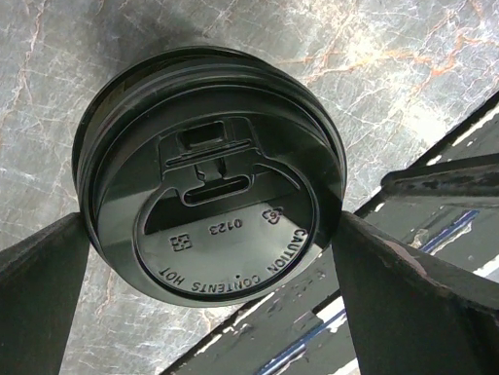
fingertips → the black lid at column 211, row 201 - 23 mm
